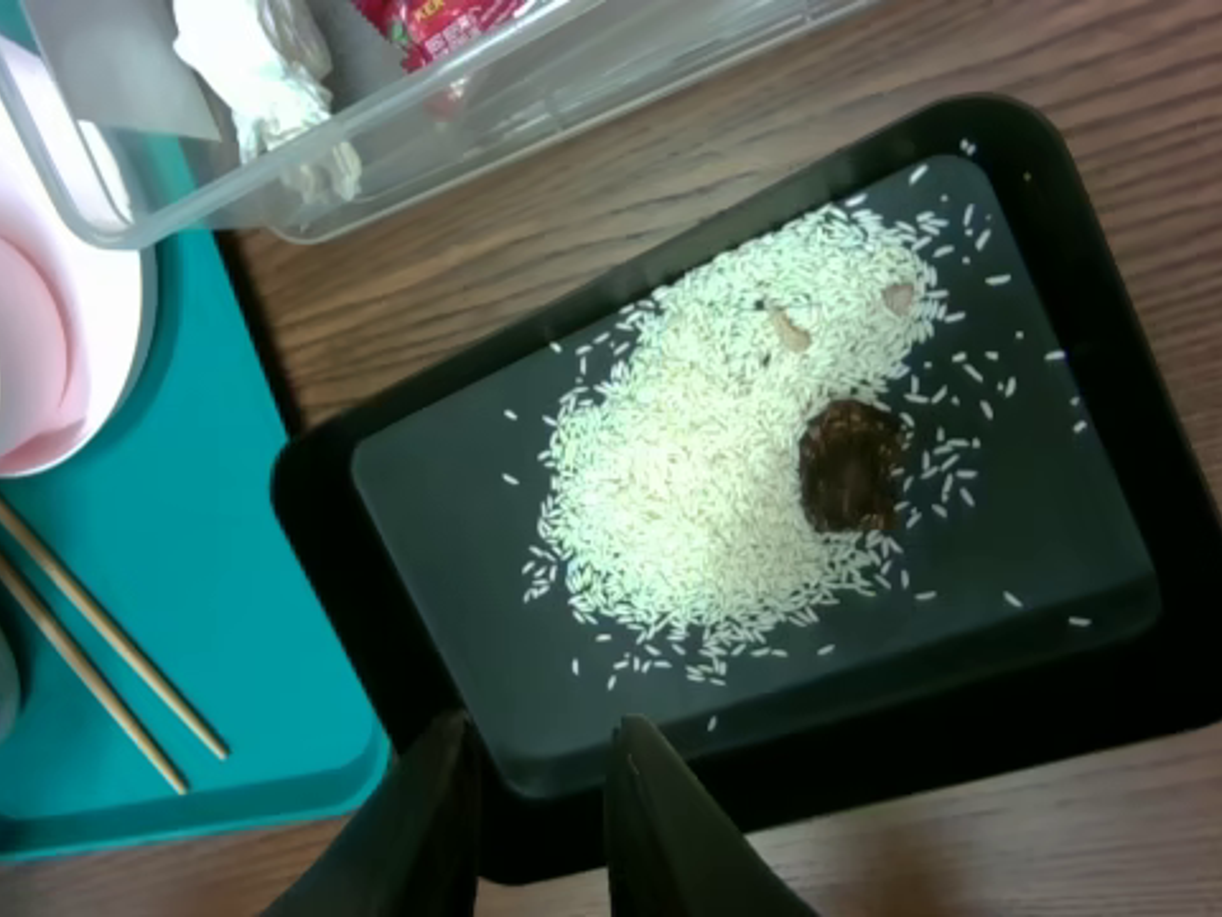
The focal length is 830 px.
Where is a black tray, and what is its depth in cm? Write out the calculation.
Location: (966, 691)
Opposite edges: (639, 257), (876, 798)
Apparent span = sqrt((876 - 639)**2 + (798 - 257)**2) = 591 px
True span ~ 19.3 cm
Distance from the camera = focal length * true span / apparent span = 830 * 19.3 / 591 = 27.1 cm
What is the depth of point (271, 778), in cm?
38.1
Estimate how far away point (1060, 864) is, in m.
0.283
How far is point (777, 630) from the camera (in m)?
0.295
